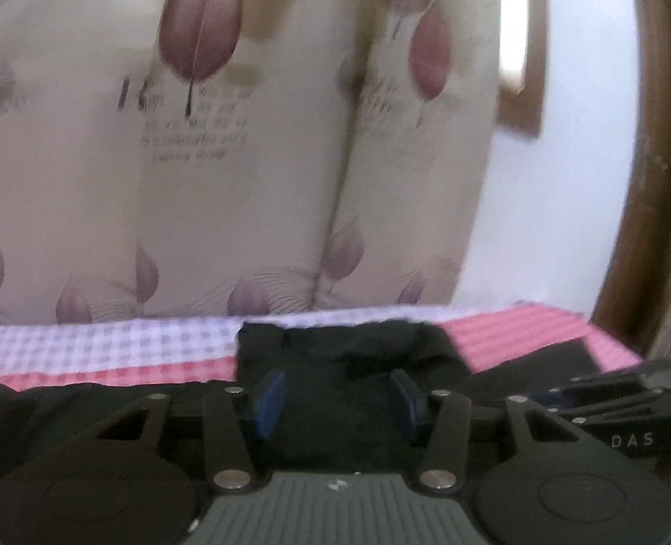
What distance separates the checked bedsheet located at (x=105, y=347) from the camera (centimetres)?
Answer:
35.0 centimetres from the camera.
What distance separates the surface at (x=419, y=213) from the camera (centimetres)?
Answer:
47.5 centimetres from the camera.
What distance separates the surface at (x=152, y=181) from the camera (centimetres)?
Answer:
32.5 centimetres from the camera.
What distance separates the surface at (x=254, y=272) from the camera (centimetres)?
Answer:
44.0 centimetres from the camera.
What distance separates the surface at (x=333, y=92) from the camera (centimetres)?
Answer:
36.3 centimetres from the camera.
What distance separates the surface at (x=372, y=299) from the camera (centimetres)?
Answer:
52.8 centimetres from the camera.
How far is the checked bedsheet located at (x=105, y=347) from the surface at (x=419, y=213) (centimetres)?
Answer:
I'd say 44.4 centimetres.
